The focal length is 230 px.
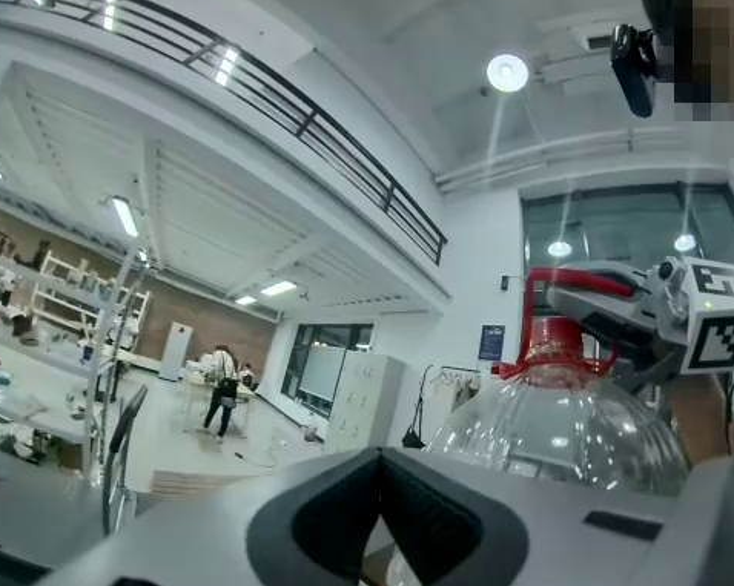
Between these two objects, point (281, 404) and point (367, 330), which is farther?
point (281, 404)

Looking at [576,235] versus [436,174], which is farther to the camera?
[436,174]

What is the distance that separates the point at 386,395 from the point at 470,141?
4250 mm

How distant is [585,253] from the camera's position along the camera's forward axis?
2458 millimetres

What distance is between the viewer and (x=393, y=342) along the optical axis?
12.306 ft

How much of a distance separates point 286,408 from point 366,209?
17.108 ft

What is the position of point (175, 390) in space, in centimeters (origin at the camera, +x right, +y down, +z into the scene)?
(-438.6, 203.0, 412.7)

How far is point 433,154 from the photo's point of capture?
145.33 inches

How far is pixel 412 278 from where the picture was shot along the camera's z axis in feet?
9.24

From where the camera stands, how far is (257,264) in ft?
12.91

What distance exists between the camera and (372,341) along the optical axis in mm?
4124

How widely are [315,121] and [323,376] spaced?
15.555 ft

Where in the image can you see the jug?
(568,430)

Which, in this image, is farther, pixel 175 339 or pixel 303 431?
pixel 175 339

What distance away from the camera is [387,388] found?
3070 mm

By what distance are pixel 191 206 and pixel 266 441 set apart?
3.71 m

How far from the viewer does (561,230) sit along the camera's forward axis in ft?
9.32

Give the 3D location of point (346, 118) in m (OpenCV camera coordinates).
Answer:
(-0.278, -2.290, 2.768)
